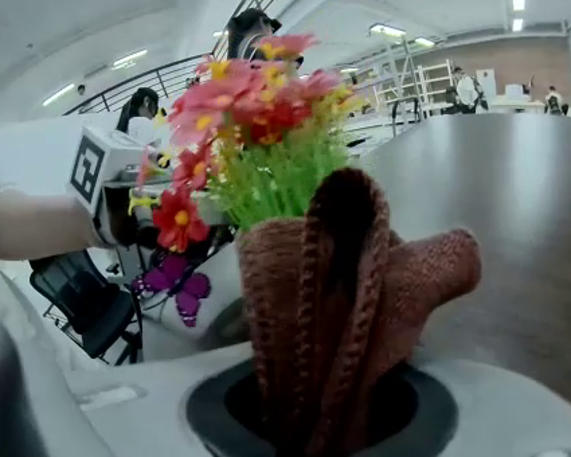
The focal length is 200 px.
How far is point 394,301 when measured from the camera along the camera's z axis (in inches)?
2.43

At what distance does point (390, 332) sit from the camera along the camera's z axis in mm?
61

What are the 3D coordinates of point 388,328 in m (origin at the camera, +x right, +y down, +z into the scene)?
(0.036, 0.036, 0.061)

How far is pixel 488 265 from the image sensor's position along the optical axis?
0.11 metres

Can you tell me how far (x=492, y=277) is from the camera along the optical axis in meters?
0.10

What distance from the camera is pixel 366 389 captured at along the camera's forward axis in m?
0.06

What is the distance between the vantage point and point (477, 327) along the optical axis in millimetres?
83

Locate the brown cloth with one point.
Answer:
(337, 288)

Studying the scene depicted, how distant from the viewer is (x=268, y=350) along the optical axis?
0.07 meters

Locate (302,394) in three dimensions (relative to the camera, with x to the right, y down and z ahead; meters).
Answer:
(0.004, 0.065, 0.067)

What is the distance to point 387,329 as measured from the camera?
0.201 feet
